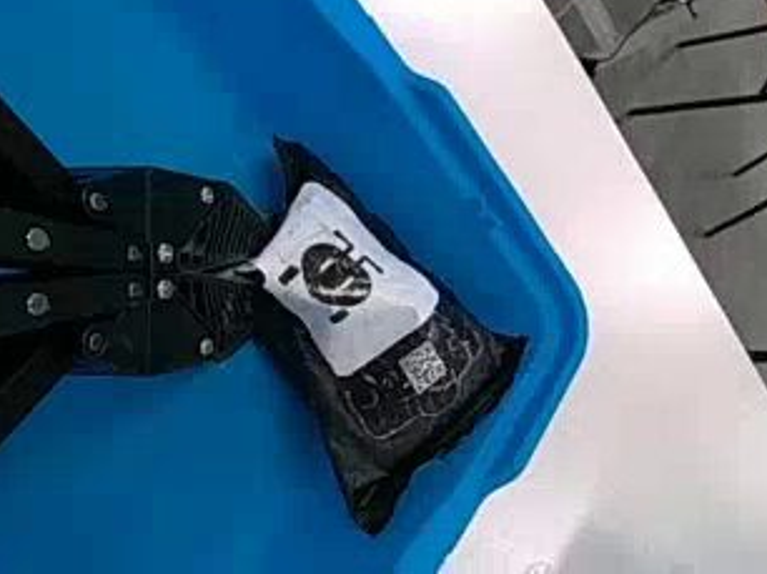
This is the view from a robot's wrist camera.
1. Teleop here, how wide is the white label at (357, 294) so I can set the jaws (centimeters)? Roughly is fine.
The real-world width of the white label at (357, 294) is close to 4 cm.
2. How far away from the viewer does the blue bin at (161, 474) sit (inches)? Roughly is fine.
The camera is separated from the blue bin at (161, 474) by 7 in.
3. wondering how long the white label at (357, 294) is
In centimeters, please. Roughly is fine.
Judging from the image, the white label at (357, 294) is about 6 cm long.
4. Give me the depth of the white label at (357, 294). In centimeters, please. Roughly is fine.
Looking through the camera, the white label at (357, 294) is about 19 cm away.
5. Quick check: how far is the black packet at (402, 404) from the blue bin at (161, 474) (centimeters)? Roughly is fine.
From the black packet at (402, 404) to the blue bin at (161, 474) it is 9 cm.
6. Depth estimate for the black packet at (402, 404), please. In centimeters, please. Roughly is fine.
The z-distance from the camera to the black packet at (402, 404) is 19 cm.
